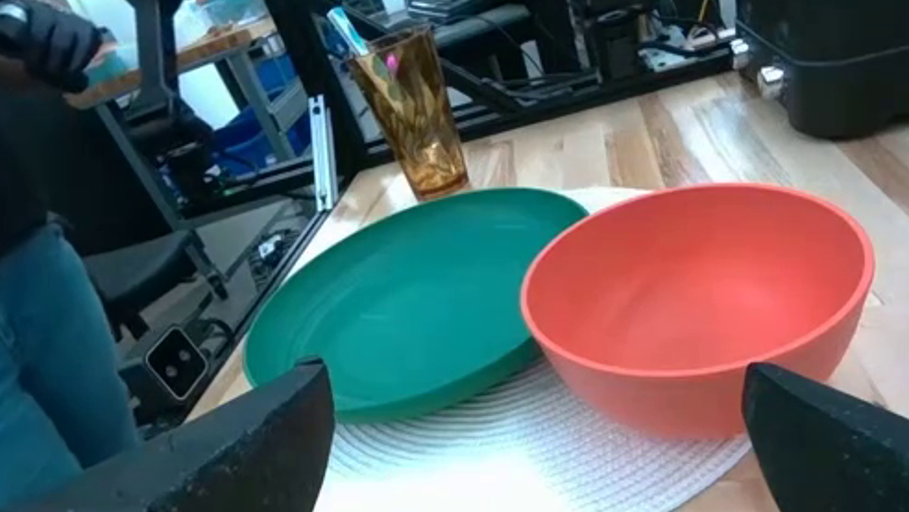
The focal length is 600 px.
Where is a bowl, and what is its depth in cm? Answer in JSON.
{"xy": [704, 281], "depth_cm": 33.2}
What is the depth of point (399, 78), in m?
0.59
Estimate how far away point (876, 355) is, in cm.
28.6
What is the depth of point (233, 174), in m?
0.89
